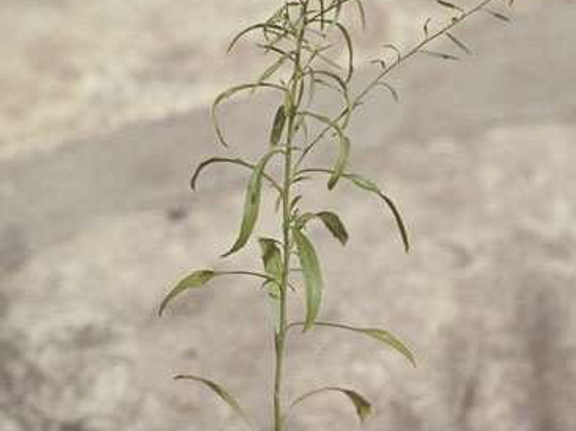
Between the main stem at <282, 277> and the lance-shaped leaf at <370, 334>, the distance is 3.8 centimetres.
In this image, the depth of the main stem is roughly 69.0 centimetres.
